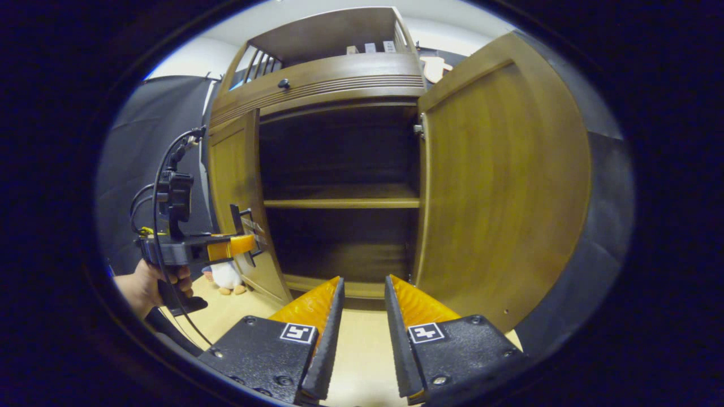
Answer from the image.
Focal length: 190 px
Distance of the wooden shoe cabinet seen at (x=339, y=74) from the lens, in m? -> 0.271
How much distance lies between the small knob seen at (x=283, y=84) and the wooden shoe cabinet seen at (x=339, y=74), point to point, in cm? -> 12.1
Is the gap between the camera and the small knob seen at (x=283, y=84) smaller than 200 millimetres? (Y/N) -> N
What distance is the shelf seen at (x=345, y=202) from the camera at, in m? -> 0.363
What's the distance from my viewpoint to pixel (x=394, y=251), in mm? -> 703
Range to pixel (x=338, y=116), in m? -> 0.398
